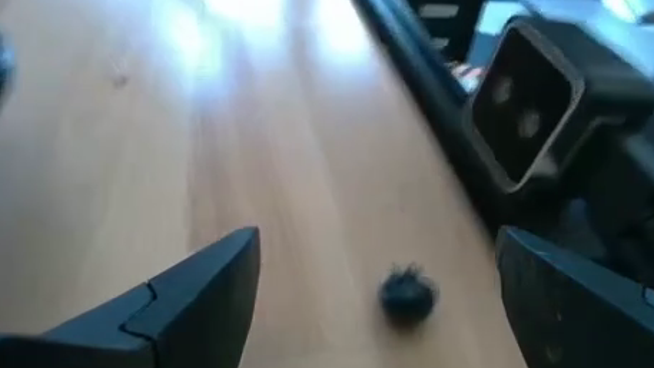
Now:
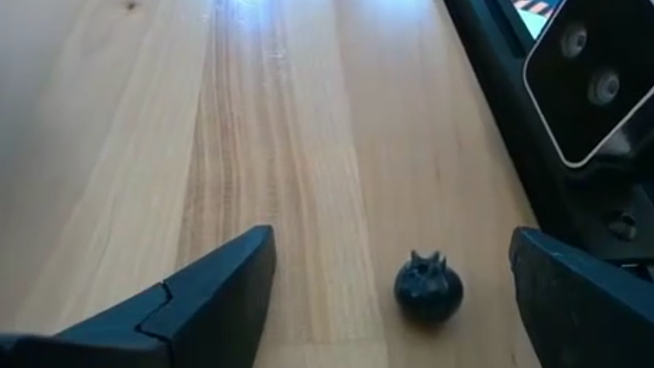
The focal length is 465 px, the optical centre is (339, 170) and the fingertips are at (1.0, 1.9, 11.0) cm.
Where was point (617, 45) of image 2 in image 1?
[534, 91]
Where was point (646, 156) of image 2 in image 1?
[569, 175]
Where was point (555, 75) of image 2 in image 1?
[493, 117]
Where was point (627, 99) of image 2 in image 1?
[546, 131]
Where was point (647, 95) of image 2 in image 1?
[558, 126]
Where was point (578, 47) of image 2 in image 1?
[507, 95]
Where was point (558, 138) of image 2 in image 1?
[502, 164]
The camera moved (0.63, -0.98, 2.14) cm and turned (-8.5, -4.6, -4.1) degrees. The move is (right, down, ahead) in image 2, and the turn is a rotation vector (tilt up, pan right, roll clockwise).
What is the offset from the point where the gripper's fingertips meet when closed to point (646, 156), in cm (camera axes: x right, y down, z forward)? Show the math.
Match in image 1: (569, 175)
Lens distortion: small
Without the rotation = (569, 175) rotated by (8.5, 4.6, 4.1) degrees = (621, 123)
Disparity in y = 123 - 156 = -33 px
Pixels from centre = 123 - 170 = -47 px
Depth = (focal length · move down - pixels from centre · move ahead) / disparity = (465 · (-0.98) - (-47) · 2.14) / (-33) = (-455.7 - (-100.58)) / (-33) = -355.12 / (-33) = 10.8 cm
Right of the camera = (x - centre x) · depth / focal length = (646 - 339) · 10.8 / 465 = 7.1 cm
Down from the camera = (y - centre y) · depth / focal length = (156 - 170) · 10.8 / 465 = -0.3 cm
From the fingertips = (right, down, depth) - fingertips = (7.1, -0.3, 10.8) - (1.0, 1.9, 11.0) = (6.1, -2.2, -0.2) cm
Between the fingers? no
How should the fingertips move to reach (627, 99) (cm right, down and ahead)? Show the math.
Match in image 1: (546, 131)
Lens distortion: small
Without the rotation = (546, 131) rotated by (8.5, 4.6, 4.1) degrees = (603, 74)
Disparity in y = 74 - 99 = -25 px
Pixels from centre = 74 - 170 = -96 px
Depth = (focal length · move down - pixels from centre · move ahead) / disparity = (465 · (-0.98) - (-96) · 2.14) / (-25) = (-455.7 - (-205.44)) / (-25) = -250.26 / (-25) = 10.0 cm
Right of the camera = (x - centre x) · depth / focal length = (627 - 339) · 10.0 / 465 = 6.2 cm
Down from the camera = (y - centre y) · depth / focal length = (99 - 170) · 10.0 / 465 = -1.5 cm
From the fingertips = (right, down, depth) - fingertips = (6.2, -1.5, 10.0) - (1.0, 1.9, 11.0) = (5.2, -3.4, -1.0) cm
Between the fingers? no
